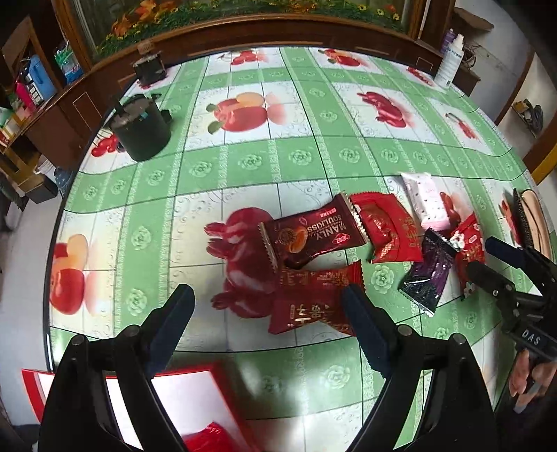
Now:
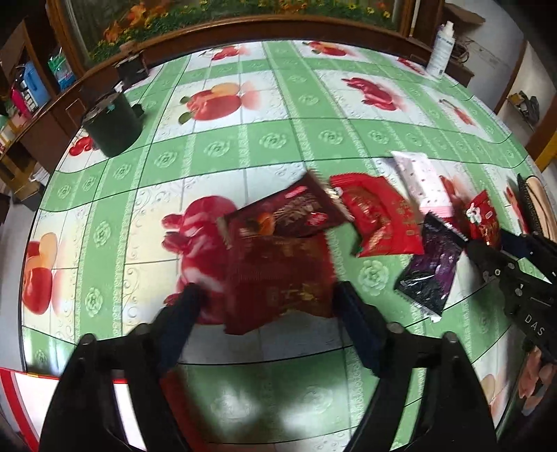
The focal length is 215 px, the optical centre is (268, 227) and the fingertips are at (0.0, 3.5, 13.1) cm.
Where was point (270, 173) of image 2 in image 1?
[299, 189]
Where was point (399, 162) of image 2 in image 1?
[406, 183]
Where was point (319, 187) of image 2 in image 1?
[346, 211]
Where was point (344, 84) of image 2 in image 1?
[360, 99]
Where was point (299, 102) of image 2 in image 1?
[320, 118]
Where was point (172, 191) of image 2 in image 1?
[212, 200]
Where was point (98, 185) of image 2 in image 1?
[130, 190]
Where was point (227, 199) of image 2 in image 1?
[264, 210]
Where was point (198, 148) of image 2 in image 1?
[232, 160]
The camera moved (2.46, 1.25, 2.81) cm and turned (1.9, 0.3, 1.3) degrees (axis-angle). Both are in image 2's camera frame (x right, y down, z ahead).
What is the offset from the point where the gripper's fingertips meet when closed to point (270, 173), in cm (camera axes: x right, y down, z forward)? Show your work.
Match in image 1: (299, 189)
Lens distortion: small
With the camera's turn undone = (299, 189) rotated by (-1.9, -0.3, -1.3) degrees = (297, 196)
Shift in x = 297 - 270 = 27 px
Pixels from centre = 297 - 268 = 29 px
Depth = (focal length * move right - pixels from centre * move ahead) / shift = (215 * 2.46 - 29 * 2.81) / 27 = (528.9 - 81.49) / 27 = 447.41 / 27 = 16.6 cm
Right of the camera = (x - centre x) * depth / focal length = (270 - 268) * 16.6 / 215 = 0.2 cm
Down from the camera = (y - centre y) * depth / focal length = (173 - 227) * 16.6 / 215 = -4.2 cm
Offset = (right, down, depth) - fingertips = (0.2, -4.2, 16.6) - (0.0, 3.5, 13.1) = (0.2, -7.7, 3.5) cm
Is that point where the fingertips would close? no
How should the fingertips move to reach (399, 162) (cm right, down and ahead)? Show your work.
Match in image 1: (406, 183)
Lens distortion: large, but it has little effect on this depth
With the camera's turn undone = (406, 183) rotated by (-1.9, -0.3, -1.3) degrees = (403, 187)
Shift in y = 187 - 162 = 25 px
Pixels from centre = 187 - 227 = -40 px
Depth = (focal length * move down - pixels from centre * move ahead) / shift = (215 * 1.25 - (-40) * 2.81) / 25 = (268.75 - (-112.4)) / 25 = 381.15 / 25 = 15.2 cm
Right of the camera ~ 11.1 cm
Down from the camera ~ -5.5 cm
Offset = (right, down, depth) - fingertips = (11.1, -5.5, 15.2) - (0.0, 3.5, 13.1) = (11.1, -9.0, 2.1) cm
Is that point where the fingertips would close? no
